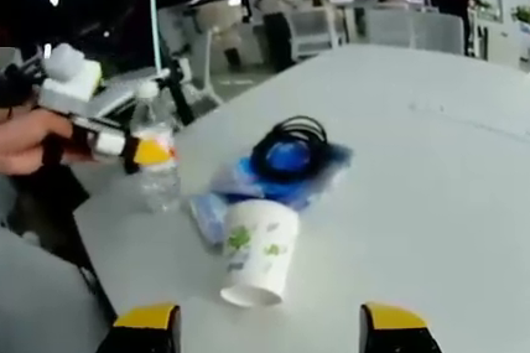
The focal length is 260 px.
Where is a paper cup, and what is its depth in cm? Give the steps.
Location: (261, 234)
Endpoints: (255, 306), (264, 201)
Apparent size = √((264 - 255)² + (306 - 201)²) = 105 px
Physical size ≈ 9.6 cm
Depth = focal length · physical size / apparent size = 260 · 9.6 / 105 = 23.8 cm
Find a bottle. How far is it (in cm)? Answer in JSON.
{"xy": [154, 122], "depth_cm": 30.7}
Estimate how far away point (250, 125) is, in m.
0.523
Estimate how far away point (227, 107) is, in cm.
64.6
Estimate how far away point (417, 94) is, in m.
0.479
